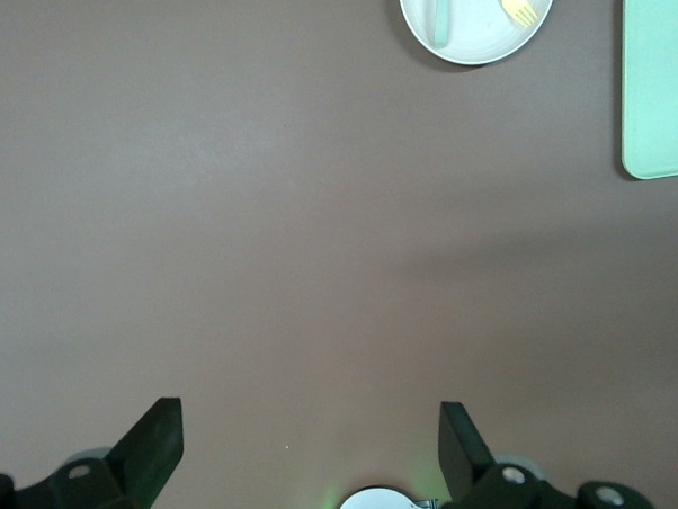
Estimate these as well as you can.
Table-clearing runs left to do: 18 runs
Query: nearer the camera? the fork seen at (x=519, y=3) or the surface at (x=125, y=393)
Result: The fork seen at (x=519, y=3) sits closer.
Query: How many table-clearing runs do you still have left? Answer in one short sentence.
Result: I have 18 runs left to do.
Query: What is the depth value of the surface at (x=390, y=303) (millimeters)?
Result: Looks like 666 mm.
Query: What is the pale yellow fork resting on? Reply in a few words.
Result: On the white plate.
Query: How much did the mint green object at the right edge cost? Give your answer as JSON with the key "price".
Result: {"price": "can't tell from the photo"}
Query: How far back from the lens is the plate seen at (x=476, y=42) (millimeters)?
Result: 587 mm, roughly.
Query: Give the depth of the point seen at (x=440, y=16) relative to the camera. Use millimeters.
Result: Around 577 mm.
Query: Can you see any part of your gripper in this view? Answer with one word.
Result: Yes
